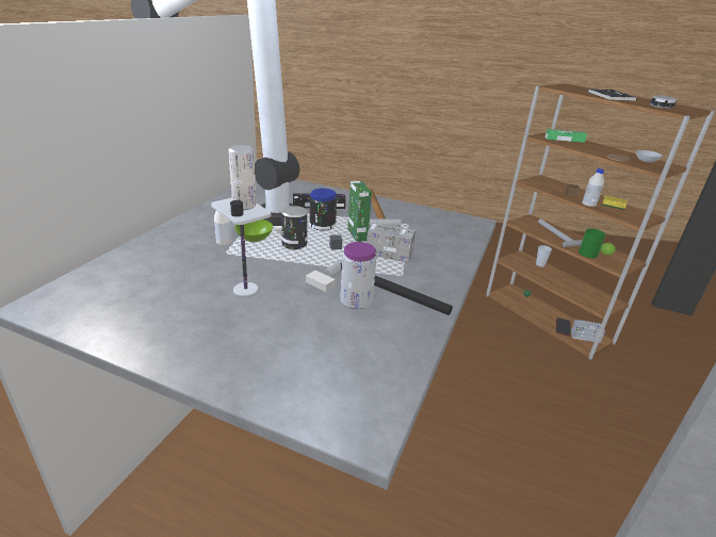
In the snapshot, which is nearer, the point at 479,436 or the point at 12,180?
the point at 12,180

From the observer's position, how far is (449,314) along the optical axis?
3.757ft

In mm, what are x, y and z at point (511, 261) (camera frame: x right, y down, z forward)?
(860, -39, 2713)

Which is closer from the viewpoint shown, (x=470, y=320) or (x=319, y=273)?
(x=319, y=273)

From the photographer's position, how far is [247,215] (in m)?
1.035

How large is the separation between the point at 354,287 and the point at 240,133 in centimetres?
97.8

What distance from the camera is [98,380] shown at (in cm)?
142.3

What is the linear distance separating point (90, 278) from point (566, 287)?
86.43 inches

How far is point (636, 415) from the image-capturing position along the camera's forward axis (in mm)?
2101

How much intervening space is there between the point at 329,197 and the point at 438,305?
0.511 meters

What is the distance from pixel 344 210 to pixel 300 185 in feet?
0.900

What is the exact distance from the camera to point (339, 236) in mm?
1405

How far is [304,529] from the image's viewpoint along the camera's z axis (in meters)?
1.550

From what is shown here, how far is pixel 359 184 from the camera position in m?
1.422

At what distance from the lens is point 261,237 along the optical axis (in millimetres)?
1377

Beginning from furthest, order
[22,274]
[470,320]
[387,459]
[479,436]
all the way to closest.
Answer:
[470,320] > [479,436] > [22,274] > [387,459]

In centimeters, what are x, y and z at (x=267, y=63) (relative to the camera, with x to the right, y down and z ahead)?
(-24.8, -56.5, 130.8)
